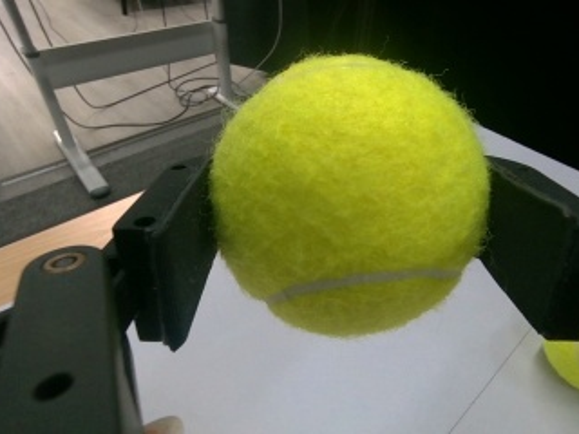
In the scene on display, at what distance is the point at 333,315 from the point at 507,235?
4.6cm

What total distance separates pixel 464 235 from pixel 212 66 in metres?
2.69

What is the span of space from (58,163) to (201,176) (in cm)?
187.0

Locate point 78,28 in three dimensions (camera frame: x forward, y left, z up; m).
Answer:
(2.916, 1.502, 1.354)

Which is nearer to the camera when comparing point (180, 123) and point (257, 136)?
point (257, 136)

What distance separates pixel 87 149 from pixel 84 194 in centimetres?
33.5

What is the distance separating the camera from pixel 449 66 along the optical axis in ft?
4.47

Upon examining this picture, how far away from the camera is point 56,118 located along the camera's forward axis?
64.54 inches

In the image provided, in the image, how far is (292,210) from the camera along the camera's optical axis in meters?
0.08

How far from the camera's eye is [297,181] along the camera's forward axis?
81 millimetres

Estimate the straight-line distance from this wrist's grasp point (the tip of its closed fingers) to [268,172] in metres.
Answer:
0.03

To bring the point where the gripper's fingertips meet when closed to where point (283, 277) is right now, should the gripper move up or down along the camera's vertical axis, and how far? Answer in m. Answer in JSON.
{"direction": "down", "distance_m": 0.018}

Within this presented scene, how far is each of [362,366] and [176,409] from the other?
0.13 m

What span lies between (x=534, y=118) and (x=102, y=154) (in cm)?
168.8

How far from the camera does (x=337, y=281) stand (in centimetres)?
8.5

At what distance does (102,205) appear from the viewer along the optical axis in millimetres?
1497

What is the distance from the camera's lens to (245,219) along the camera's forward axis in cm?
9.1

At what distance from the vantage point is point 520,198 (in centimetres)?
8.5

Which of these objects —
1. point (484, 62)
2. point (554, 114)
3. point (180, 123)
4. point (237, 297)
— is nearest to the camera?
point (237, 297)

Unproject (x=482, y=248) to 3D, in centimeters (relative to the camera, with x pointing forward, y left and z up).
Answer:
(10.0, -5.1, -0.8)

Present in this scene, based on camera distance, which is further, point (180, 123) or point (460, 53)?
point (180, 123)

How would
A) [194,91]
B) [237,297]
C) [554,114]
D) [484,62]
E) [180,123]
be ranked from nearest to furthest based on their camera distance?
[237,297] < [554,114] < [484,62] < [180,123] < [194,91]

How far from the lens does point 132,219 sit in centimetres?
7.9

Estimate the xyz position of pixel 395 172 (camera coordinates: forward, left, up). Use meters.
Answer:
(0.078, -0.022, 0.009)

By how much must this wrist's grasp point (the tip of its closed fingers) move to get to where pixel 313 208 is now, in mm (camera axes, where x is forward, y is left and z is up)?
(-26, 8, -3)

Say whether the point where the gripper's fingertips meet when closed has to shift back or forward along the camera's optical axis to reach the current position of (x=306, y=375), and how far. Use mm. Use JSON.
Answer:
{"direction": "forward", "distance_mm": 180}

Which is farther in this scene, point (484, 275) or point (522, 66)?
point (522, 66)
